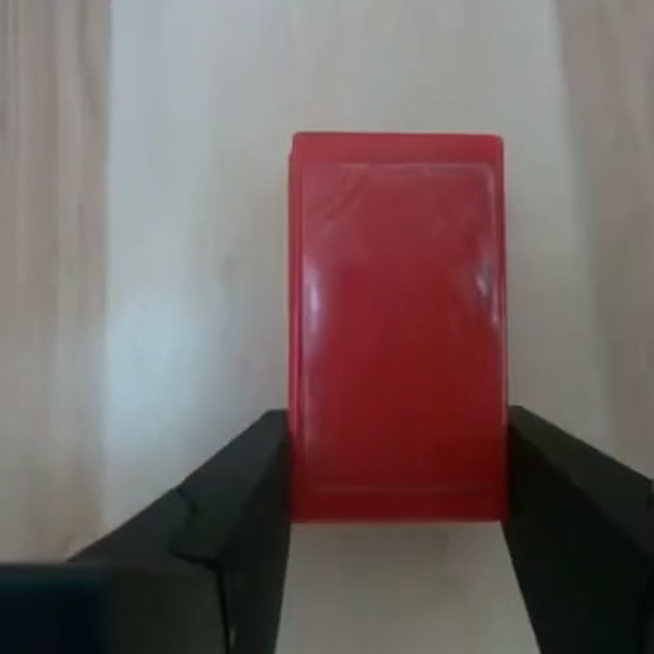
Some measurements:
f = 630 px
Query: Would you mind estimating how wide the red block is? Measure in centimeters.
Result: About 3.3 centimeters, judging by the image.
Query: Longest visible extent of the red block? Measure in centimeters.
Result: I make the red block about 6.0 centimeters.
